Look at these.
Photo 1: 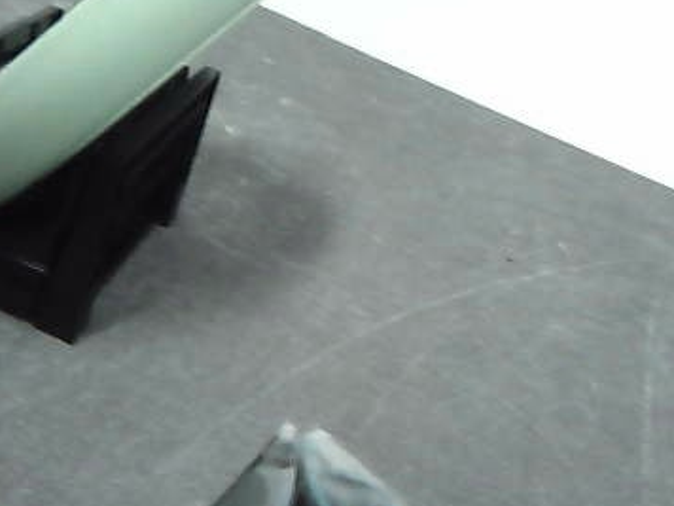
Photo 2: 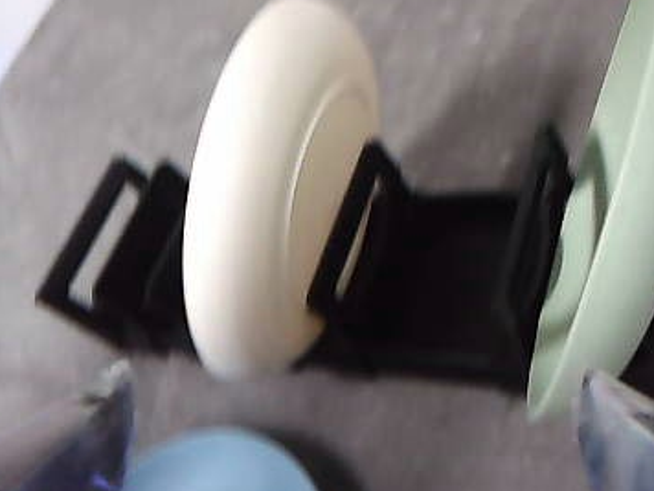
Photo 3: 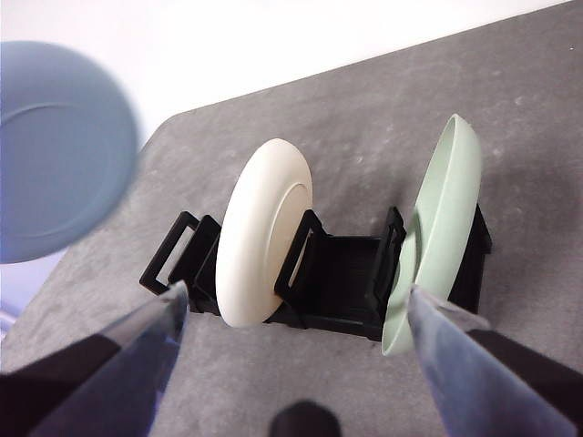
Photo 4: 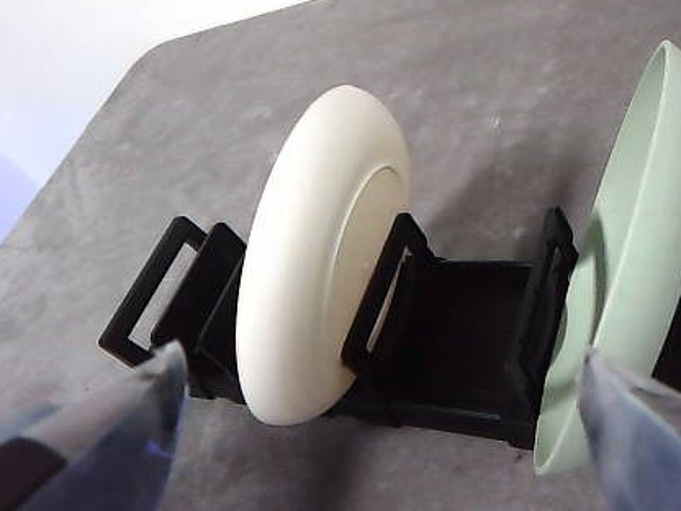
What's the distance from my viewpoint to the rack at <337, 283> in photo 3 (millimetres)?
470 millimetres
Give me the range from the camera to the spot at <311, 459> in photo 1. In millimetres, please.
118 millimetres
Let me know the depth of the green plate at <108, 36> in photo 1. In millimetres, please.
232 millimetres
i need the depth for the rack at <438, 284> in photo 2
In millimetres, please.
465 millimetres
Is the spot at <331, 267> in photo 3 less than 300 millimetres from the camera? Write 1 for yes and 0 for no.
0
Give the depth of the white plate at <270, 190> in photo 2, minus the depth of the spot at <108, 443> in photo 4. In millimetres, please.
245 millimetres
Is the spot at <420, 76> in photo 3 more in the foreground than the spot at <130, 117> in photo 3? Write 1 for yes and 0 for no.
0
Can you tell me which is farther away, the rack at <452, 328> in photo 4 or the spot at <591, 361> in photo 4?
The rack at <452, 328> in photo 4
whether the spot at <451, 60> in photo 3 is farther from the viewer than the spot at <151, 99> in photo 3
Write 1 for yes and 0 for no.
0
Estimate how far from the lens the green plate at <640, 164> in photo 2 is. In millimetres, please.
233 millimetres
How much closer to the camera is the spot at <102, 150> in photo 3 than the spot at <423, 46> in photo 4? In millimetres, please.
432 millimetres
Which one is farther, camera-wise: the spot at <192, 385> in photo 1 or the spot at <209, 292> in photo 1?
The spot at <209, 292> in photo 1
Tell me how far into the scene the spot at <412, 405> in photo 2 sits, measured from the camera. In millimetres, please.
437 millimetres
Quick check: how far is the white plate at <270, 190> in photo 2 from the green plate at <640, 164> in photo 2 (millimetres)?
160 millimetres
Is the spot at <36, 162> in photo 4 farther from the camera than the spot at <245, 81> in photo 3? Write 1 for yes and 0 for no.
1
